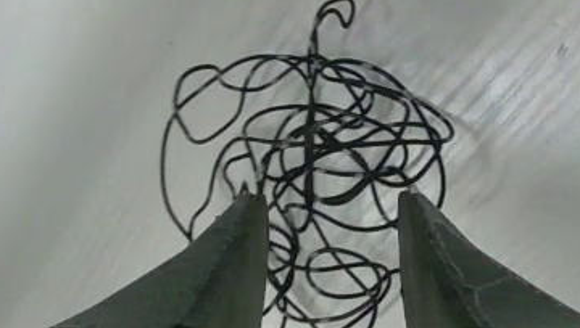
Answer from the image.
(1) Depth ordering question: point (174, 23) in front of point (92, 298) relative to the camera?
Options: Yes | No
Solution: Yes
(2) What depth would a depth sensor at the camera report for point (265, 82)?
Options: 23.4 centimeters | 11.9 centimeters | 46.0 centimeters | 6.1 centimeters
Solution: 23.4 centimeters
(3) What's the length of the vector from point (186, 18) to point (242, 113)?
Options: 6.1 centimeters | 2.8 centimeters | 8.9 centimeters | 4.1 centimeters
Solution: 4.1 centimeters
(4) Given point (186, 18) and point (5, 319), return the one closer to the camera.
Options: point (5, 319) | point (186, 18)
Solution: point (186, 18)
